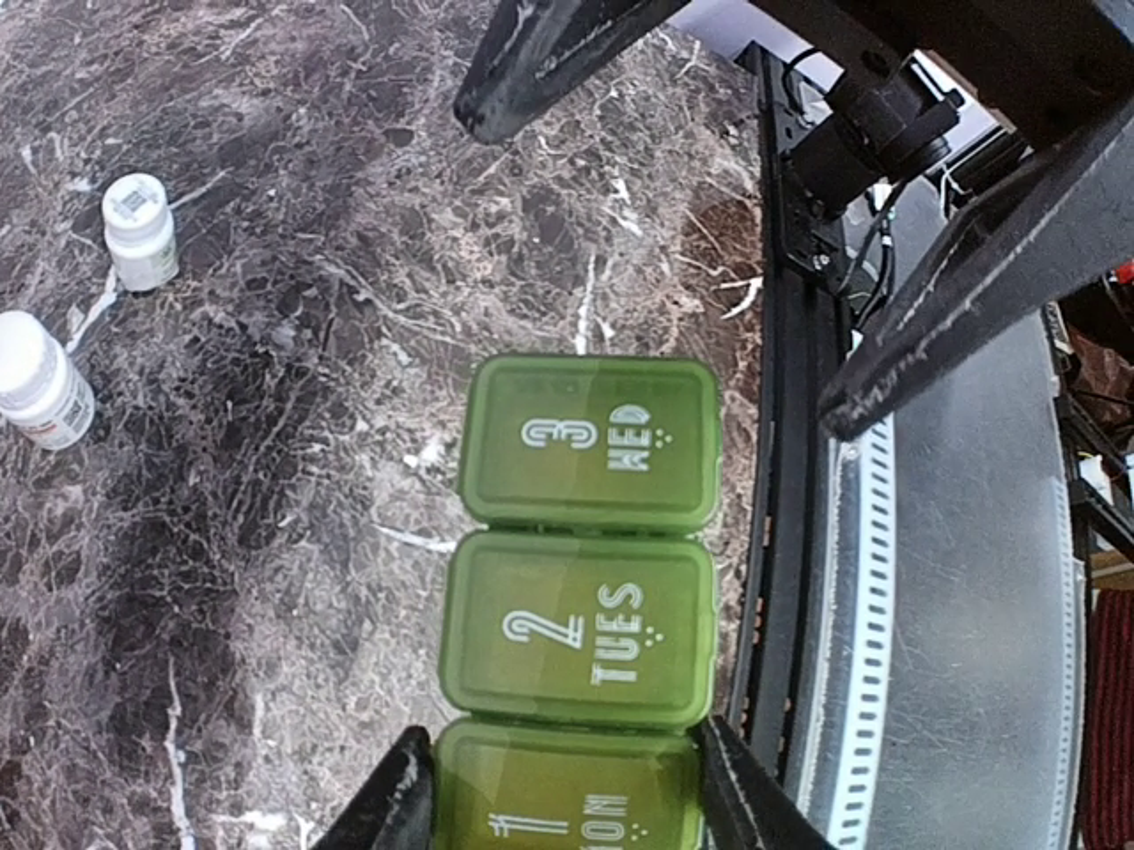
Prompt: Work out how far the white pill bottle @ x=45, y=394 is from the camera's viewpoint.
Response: 0.151 m

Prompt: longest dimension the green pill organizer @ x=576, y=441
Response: 0.040 m

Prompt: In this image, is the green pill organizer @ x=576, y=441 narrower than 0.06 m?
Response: yes

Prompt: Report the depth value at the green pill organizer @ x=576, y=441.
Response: 0.094 m

